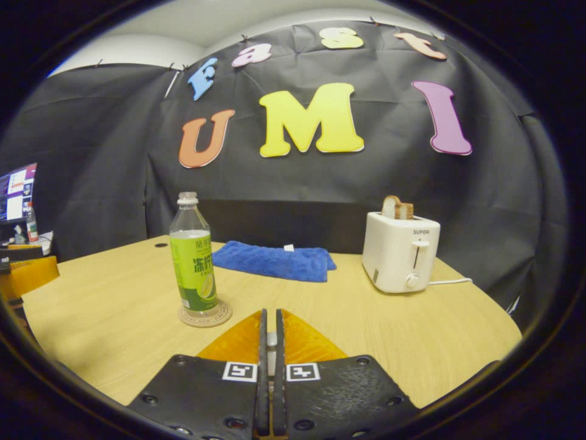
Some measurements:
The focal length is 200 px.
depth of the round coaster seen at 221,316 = 0.256 metres
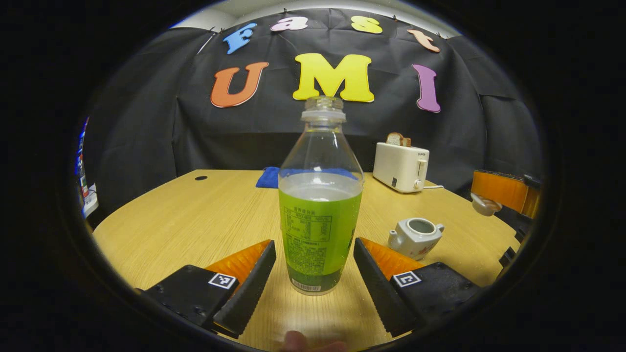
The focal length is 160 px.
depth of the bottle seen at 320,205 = 0.088 metres
